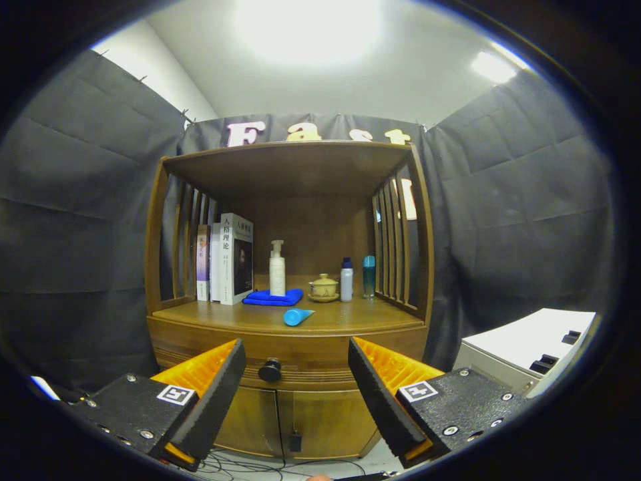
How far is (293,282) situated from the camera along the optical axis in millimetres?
690

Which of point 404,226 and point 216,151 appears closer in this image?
point 216,151

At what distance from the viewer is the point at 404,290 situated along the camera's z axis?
45.5 centimetres

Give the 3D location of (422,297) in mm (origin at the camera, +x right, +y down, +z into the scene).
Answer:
(188, 115, 355)

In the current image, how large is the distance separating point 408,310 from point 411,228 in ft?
3.023

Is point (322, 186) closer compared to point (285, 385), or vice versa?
point (285, 385)

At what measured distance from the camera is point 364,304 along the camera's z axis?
530 mm

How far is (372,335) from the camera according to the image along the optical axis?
32.3 centimetres

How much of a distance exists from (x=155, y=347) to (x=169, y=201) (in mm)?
1075

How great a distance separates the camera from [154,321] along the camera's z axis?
309mm

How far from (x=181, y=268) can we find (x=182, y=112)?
62.70 inches

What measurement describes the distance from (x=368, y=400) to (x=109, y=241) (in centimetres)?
110.6

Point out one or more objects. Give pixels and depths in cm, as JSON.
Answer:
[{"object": "tube", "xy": [297, 316], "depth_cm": 35.6}, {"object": "blue cloth", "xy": [268, 299], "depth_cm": 53.3}, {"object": "wooden countertop", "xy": [340, 319], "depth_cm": 40.3}]

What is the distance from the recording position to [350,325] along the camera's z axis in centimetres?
36.4

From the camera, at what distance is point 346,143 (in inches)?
15.51

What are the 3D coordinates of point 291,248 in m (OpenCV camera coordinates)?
(-0.094, 0.031, 0.705)

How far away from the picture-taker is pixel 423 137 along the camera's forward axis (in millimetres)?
1357

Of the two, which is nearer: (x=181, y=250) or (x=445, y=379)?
(x=445, y=379)
